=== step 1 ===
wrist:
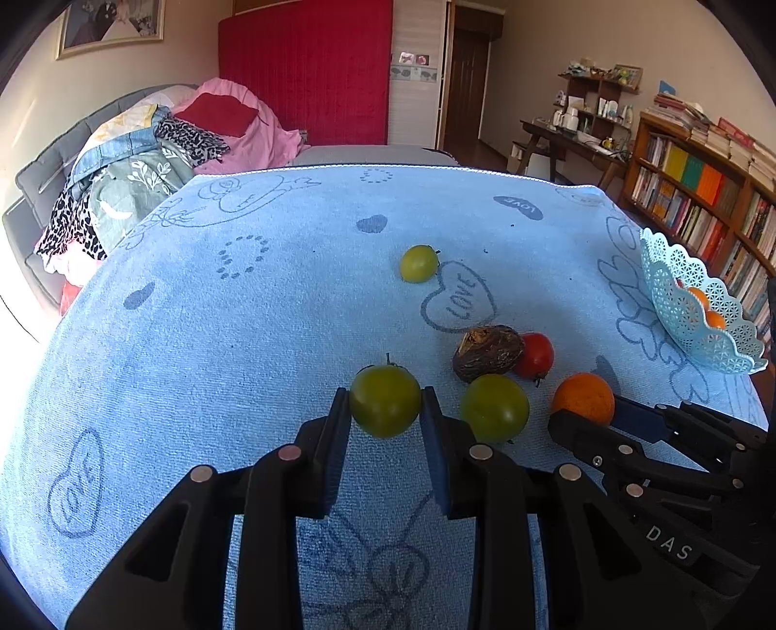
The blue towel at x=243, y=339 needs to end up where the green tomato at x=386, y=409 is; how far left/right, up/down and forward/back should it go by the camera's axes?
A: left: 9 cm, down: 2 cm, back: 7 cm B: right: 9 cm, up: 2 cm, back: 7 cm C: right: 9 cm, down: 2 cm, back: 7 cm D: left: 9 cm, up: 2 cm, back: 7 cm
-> C
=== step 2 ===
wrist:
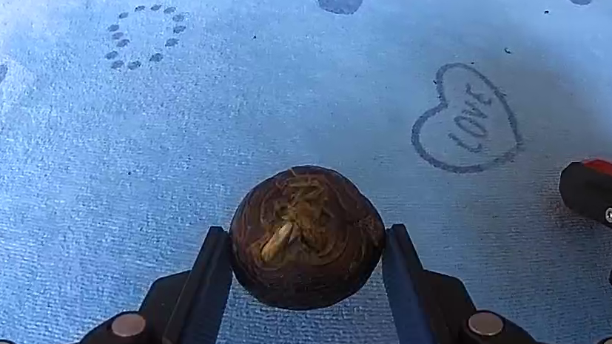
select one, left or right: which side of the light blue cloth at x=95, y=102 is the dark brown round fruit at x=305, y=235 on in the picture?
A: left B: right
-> B
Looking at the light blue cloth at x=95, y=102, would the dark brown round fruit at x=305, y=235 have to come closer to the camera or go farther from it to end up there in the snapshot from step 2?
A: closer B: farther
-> B
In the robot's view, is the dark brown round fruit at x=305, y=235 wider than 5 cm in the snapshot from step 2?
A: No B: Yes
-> A
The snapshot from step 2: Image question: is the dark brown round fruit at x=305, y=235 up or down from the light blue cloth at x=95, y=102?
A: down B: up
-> A
